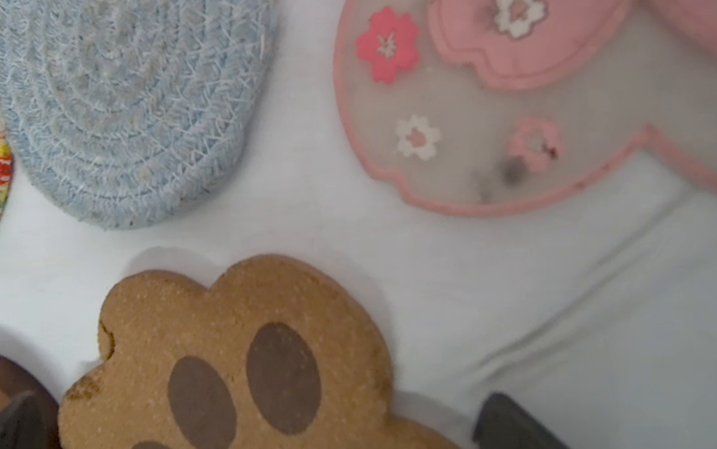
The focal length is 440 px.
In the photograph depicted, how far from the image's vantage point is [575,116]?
0.100 metres

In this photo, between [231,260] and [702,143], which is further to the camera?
[231,260]

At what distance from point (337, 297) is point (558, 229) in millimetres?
48

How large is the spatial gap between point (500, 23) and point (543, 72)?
13 millimetres

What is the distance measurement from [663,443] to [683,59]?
0.068 meters

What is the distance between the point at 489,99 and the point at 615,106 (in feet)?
0.072

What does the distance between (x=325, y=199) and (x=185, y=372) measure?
0.059 metres

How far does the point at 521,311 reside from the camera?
107 mm

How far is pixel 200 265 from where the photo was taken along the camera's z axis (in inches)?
4.75

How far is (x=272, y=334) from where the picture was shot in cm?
11.2

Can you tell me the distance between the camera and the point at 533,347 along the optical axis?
0.351 ft

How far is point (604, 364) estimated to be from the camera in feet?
0.345

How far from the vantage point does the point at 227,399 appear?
0.116 m

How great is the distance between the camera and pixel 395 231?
110mm

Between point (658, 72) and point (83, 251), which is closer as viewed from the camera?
point (658, 72)

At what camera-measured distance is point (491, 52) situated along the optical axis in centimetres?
10.0

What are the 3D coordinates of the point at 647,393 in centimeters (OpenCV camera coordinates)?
(5.3, 2.9, 10.4)

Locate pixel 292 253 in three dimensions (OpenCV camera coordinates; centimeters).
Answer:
(-1.8, 0.7, 11.5)

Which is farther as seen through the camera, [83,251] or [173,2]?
[83,251]

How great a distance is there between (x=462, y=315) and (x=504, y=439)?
0.023 metres

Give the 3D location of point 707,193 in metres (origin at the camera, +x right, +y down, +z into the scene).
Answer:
(0.061, -0.006, 0.098)
